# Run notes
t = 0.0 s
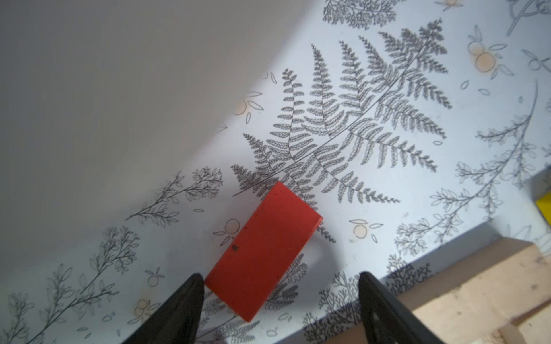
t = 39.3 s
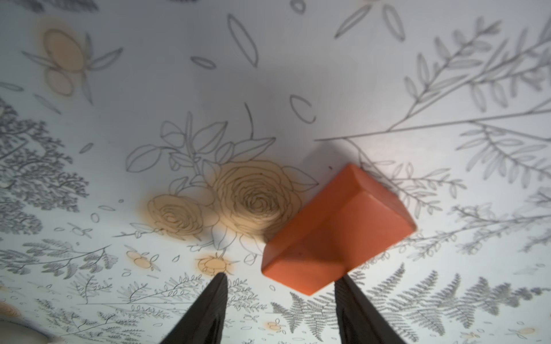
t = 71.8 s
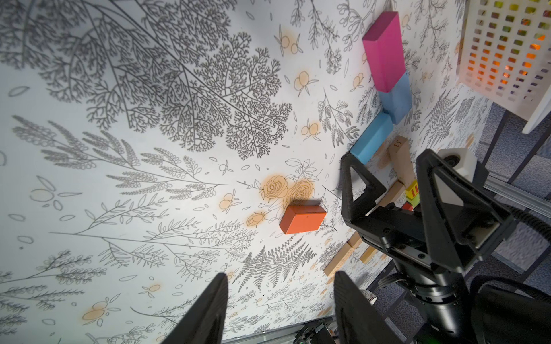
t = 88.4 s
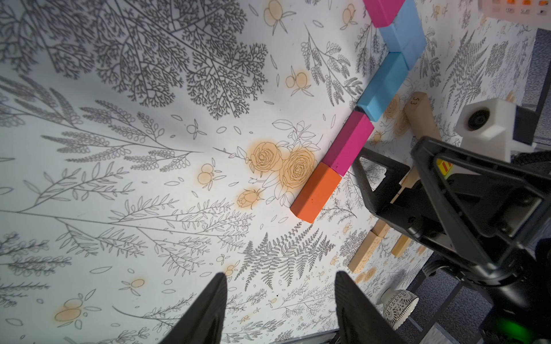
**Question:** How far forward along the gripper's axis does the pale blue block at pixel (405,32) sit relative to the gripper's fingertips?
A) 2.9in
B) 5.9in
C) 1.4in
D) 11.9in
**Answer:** B

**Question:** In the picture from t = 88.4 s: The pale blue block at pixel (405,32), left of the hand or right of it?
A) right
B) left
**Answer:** A

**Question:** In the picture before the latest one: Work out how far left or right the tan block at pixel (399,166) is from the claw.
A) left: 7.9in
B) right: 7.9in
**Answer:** B

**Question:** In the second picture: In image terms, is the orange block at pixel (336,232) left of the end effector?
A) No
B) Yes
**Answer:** A

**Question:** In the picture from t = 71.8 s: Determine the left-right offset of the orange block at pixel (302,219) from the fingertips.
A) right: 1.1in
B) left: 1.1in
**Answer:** A

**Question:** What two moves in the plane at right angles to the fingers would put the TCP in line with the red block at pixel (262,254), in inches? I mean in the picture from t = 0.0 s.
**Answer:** Left: 0.3in, up: 0.4in.

